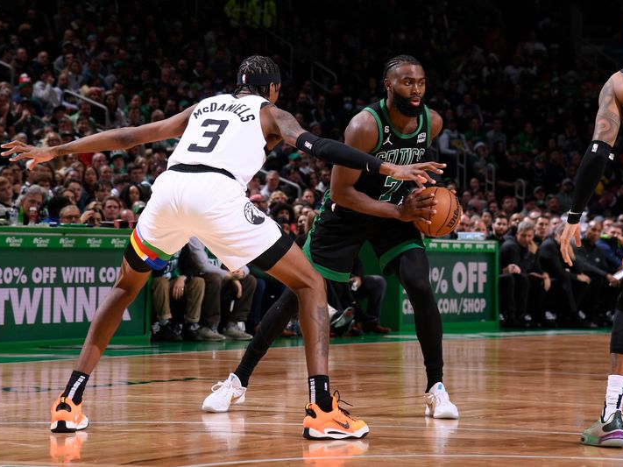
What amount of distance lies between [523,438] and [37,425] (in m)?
2.49

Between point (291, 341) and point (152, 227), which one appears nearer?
point (152, 227)

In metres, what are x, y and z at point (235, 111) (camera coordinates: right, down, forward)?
(-0.39, -0.62, 5.69)

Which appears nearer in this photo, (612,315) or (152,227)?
(152,227)

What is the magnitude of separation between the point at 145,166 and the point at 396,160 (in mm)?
8686

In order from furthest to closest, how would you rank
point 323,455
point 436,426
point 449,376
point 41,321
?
point 41,321
point 449,376
point 436,426
point 323,455

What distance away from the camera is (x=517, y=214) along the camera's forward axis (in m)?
17.6

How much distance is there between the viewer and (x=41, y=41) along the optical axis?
18.2 metres

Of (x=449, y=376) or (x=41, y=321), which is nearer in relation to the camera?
(x=449, y=376)

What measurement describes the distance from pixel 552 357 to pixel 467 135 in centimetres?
1330

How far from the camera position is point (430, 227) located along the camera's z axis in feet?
20.9

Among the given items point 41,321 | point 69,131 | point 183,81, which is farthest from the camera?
point 183,81

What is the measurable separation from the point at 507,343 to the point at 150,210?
792cm

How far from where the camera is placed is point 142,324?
40.9 feet

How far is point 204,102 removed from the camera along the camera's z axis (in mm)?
5850

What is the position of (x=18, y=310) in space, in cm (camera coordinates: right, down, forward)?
(-295, 78, 1132)

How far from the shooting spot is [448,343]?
12491mm

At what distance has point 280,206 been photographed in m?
13.6

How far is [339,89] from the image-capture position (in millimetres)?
23448

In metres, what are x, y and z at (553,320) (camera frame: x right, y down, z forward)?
(3.67, 1.32, 16.98)

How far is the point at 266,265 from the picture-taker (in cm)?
545

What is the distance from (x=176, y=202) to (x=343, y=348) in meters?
6.57

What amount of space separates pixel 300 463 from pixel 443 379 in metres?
3.95
